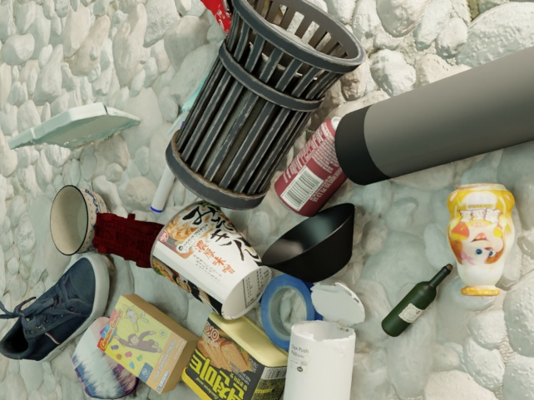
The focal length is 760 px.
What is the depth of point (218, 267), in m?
0.931
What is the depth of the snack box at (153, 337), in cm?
110.9
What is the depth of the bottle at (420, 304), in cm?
81.7
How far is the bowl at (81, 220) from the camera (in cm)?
126.1
